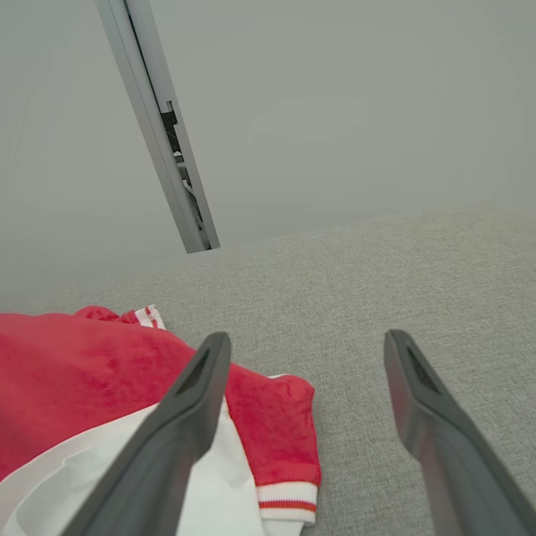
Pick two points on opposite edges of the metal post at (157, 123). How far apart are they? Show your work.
True size ≈ 6.9 cm
Edges: (140, 128), (182, 116)
Apparent size = sqrt((182 - 140)^2 + (128 - 116)^2) = 44 px
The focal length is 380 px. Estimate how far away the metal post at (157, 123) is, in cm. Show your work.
Distance from the camera = focal length * true size / apparent size = 380 * 6.9 / 44 = 59.6 cm
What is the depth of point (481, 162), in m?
0.713
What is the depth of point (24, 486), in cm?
15.4
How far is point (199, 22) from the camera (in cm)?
55.7
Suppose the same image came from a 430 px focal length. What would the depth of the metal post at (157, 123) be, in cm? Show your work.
Distance from the camera = focal length * true size / apparent size = 430 * 6.9 / 44 = 67.4 cm
